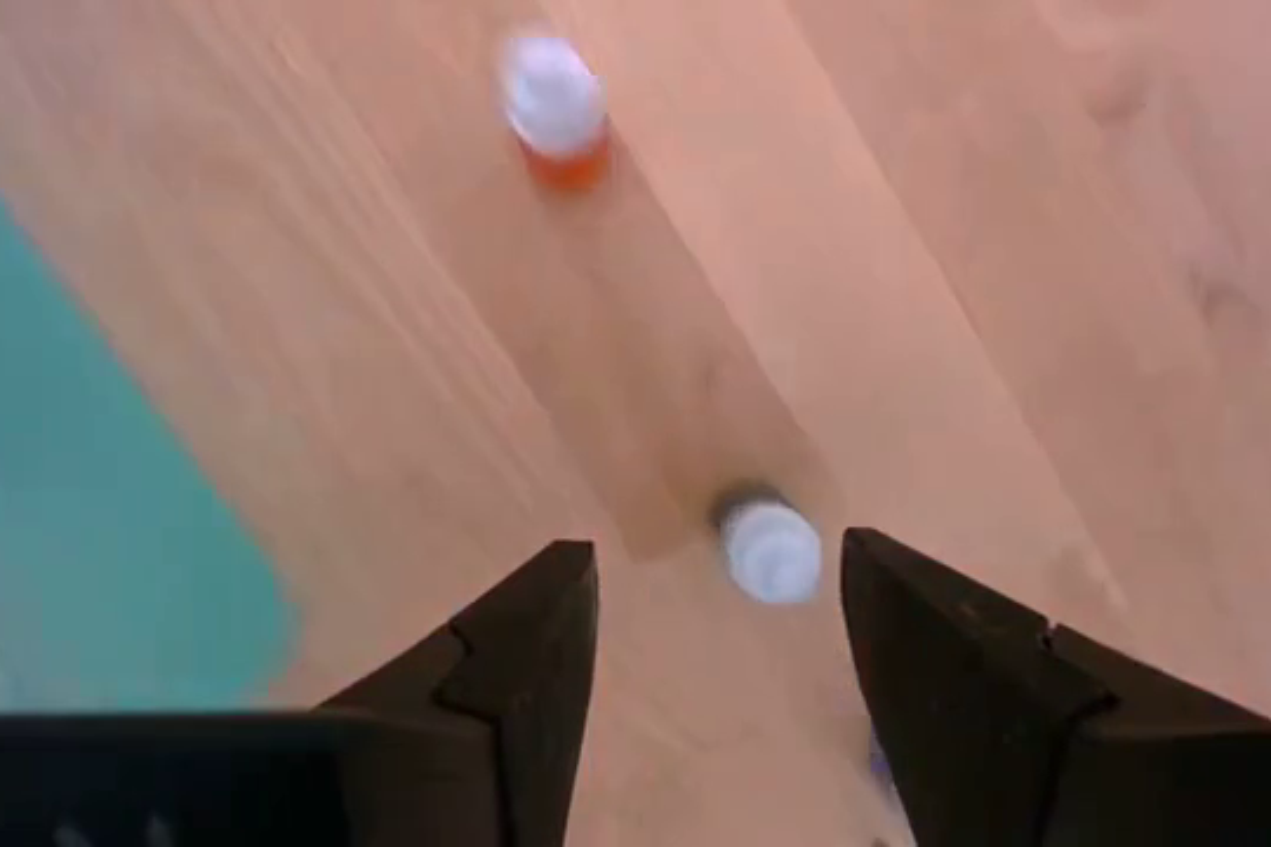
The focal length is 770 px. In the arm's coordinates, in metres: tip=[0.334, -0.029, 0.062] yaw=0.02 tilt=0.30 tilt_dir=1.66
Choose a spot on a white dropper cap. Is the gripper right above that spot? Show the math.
White dropper cap: at (554, 90)
Spot straight below the gripper: (700, 484)
Gap right in the picture ≈ -0.028 m
Gap up in the picture ≈ 0.077 m
Picture right, in the arm's axes = (cos(yaw), sin(yaw)) = (cos(0.02), sin(0.02)) = (1.000, 0.020)
Picture up, in the arm's axes = (-sin(yaw), cos(yaw)) = (-0.020, 1.000)
Move = gap right × picture right + gap up × picture up = -0.028 × (1.000, 0.020) + 0.077 × (-0.020, 1.000) = (-0.030, 0.076) m
Target = tip + move = (0.334, -0.029) + (-0.030, 0.076) = (0.304, 0.047) m
Length of the move = √((-0.030)² + 0.076²) = 0.082 m
Lined up (within 0.02 m)? 0.082 ≥ 0.02, so no
